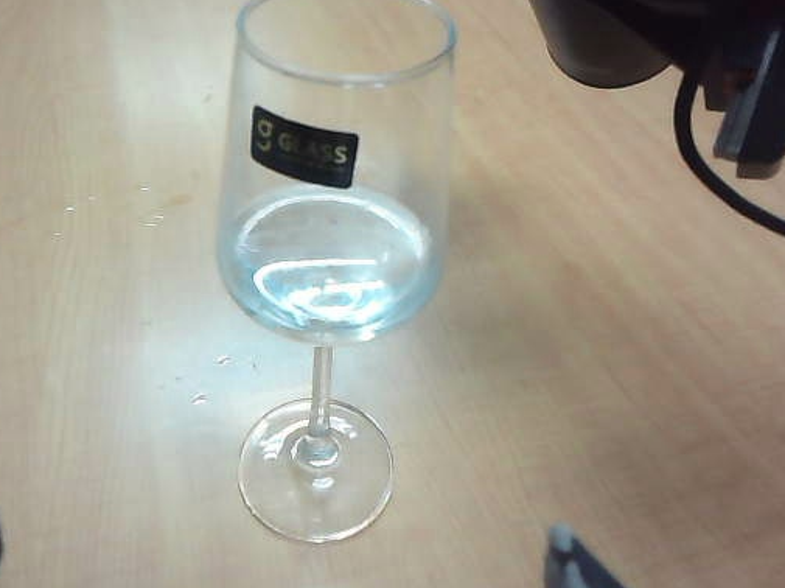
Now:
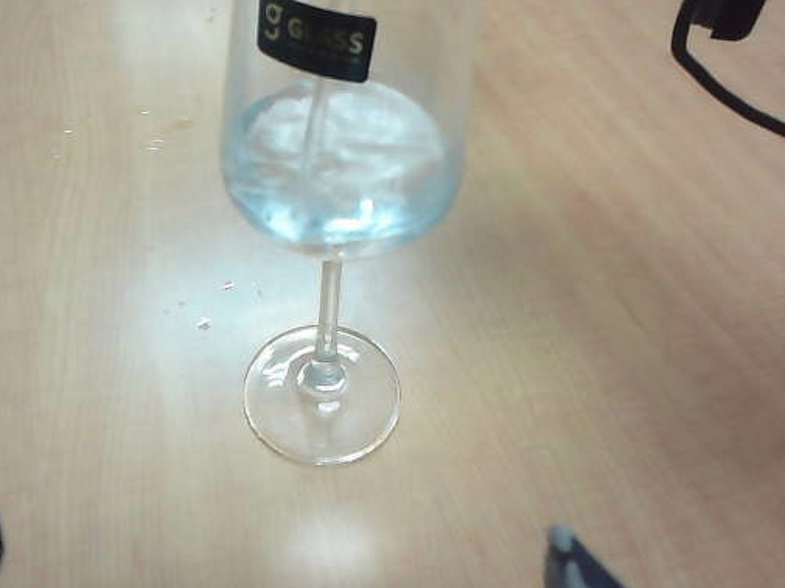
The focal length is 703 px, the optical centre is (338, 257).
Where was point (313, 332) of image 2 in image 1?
[307, 405]
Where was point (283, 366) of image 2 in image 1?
[278, 441]
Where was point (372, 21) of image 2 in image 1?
[355, 136]
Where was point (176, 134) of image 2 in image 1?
[174, 210]
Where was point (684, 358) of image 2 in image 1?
[671, 428]
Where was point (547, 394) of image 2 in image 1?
[538, 466]
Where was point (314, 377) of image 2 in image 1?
[308, 452]
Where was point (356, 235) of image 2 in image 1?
[345, 326]
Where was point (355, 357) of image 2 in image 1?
[348, 430]
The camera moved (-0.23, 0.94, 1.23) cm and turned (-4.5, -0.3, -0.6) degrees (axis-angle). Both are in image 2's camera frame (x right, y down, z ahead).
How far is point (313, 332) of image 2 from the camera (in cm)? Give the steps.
In image 1: (307, 405)
Lens distortion: small
Corrected for the turn = (307, 405) rotated by (4.5, 0.3, 0.6) degrees = (310, 348)
Shift in y = 348 - 332 = 16 px
Pixels from centre = 348 - 257 = 91 px
Depth = (focal length * move down - pixels from centre * move ahead) / shift = (703 * 0.94 - 91 * 1.23) / 16 = (660.82 - 111.93) / 16 = 548.89 / 16 = 34.3 cm
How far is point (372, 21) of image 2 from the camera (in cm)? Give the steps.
In image 1: (355, 136)
Lens distortion: small
Corrected for the turn = (355, 136) rotated by (4.5, 0.3, 0.6) degrees = (361, 78)
Shift in y = 78 - 21 = 57 px
Pixels from centre = 78 - 257 = -179 px
Depth = (focal length * move down - pixels from centre * move ahead) / shift = (703 * 0.94 - (-179) * 1.23) / 57 = (660.82 - (-220.17)) / 57 = 880.99 / 57 = 15.5 cm
